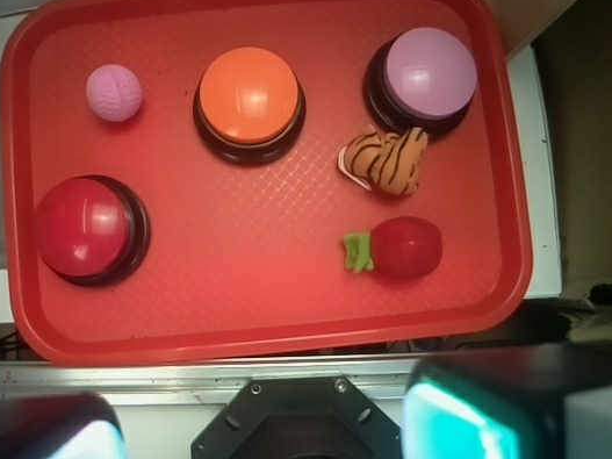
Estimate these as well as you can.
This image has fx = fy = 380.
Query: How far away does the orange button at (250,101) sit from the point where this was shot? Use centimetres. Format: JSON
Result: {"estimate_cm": 27.0}
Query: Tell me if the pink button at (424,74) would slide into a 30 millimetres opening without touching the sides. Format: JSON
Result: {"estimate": false}
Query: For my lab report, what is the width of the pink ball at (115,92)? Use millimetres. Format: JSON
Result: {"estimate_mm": 40}
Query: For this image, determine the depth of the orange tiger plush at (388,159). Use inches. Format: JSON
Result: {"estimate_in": 10.6}
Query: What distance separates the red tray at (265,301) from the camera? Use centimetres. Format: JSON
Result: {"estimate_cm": 30.2}
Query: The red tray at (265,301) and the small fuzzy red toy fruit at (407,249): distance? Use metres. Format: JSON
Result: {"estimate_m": 0.112}
